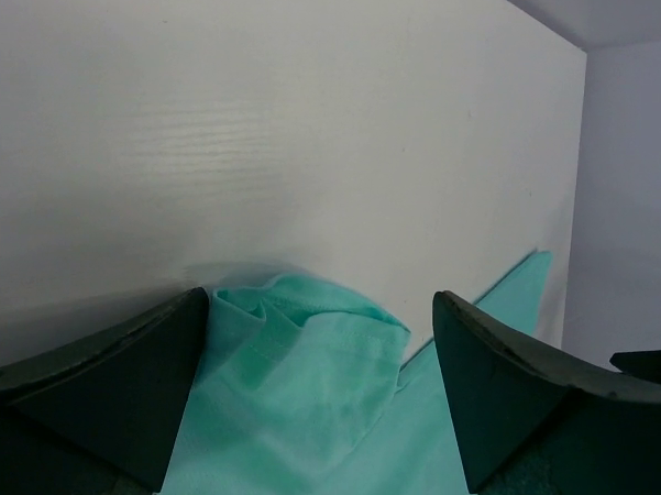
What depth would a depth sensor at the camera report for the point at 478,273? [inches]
Around 15.0 inches

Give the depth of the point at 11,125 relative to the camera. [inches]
Around 4.2 inches

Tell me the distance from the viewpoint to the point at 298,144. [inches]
Around 7.3 inches

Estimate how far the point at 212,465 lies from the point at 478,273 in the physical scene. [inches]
Around 11.3 inches

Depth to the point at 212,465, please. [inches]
Around 6.4 inches

